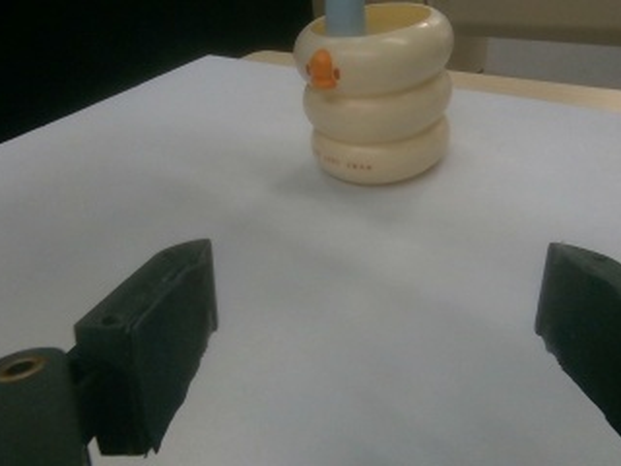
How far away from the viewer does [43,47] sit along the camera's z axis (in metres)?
0.606

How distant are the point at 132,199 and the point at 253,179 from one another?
94mm

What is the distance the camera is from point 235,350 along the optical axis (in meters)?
0.210

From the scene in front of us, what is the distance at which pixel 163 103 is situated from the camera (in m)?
0.476

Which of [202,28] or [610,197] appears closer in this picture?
[610,197]

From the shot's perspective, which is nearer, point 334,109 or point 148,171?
point 334,109

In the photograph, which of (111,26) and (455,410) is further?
(111,26)

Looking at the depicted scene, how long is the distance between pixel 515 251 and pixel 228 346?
0.163 metres

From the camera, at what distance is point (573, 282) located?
0.270ft

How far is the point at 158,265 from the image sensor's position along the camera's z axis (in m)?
0.085

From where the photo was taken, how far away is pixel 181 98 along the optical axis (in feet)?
1.582

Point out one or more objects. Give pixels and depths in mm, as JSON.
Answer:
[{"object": "cup", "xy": [375, 92], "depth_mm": 253}]

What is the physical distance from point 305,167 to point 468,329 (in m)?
0.184

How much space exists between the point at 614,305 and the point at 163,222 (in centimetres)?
28.0

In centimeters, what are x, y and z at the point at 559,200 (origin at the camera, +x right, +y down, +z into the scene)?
(15.7, -2.0, 25.5)

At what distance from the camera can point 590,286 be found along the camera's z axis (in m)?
0.078

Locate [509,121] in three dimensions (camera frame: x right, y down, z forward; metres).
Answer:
(0.165, -0.093, 0.339)

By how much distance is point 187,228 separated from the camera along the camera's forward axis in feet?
0.968
